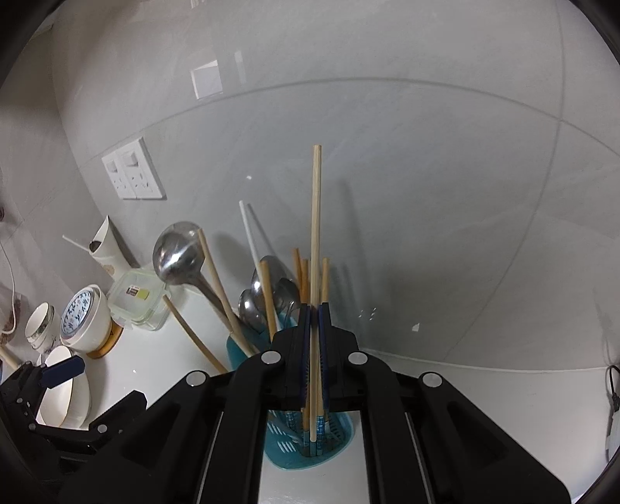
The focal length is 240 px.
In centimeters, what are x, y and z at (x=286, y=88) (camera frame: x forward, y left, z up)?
(13.0, 1.9, 10.8)

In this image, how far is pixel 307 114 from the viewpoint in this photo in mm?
139

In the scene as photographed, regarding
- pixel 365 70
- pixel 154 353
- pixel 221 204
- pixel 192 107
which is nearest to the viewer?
pixel 365 70

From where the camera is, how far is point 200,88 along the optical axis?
14.5 centimetres

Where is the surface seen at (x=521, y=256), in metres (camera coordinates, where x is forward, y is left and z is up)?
(0.141, -0.167, -0.003)

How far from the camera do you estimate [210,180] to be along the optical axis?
21.4 cm

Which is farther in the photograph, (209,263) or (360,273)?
(360,273)

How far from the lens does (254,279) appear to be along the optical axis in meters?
0.24

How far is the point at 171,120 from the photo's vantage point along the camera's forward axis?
6.92 inches

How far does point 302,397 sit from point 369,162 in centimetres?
14.0

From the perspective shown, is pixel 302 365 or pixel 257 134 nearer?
pixel 302 365

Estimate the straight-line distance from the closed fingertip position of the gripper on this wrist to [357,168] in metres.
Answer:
0.10

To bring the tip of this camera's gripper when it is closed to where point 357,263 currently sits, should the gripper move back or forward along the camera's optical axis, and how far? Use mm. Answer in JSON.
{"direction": "forward", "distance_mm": 89}

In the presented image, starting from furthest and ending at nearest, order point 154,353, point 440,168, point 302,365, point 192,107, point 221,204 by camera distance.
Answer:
point 154,353 → point 221,204 → point 192,107 → point 440,168 → point 302,365

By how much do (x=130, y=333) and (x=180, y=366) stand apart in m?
0.19

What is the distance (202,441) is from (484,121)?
189 mm

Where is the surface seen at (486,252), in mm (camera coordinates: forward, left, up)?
(155, -135, 0)

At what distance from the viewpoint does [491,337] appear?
21.7 cm

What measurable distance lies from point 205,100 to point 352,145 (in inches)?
5.05

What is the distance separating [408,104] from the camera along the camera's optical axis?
112 mm

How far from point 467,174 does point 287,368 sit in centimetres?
14.8

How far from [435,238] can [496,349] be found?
0.692ft

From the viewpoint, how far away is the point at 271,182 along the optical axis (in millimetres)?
190

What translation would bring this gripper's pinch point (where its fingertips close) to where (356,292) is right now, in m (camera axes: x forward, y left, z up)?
(0.119, -0.042, -0.006)

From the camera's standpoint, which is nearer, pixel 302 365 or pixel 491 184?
pixel 302 365

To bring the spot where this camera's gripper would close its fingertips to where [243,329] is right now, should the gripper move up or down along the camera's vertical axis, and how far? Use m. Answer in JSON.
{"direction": "down", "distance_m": 0.043}

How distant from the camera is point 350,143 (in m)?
0.14
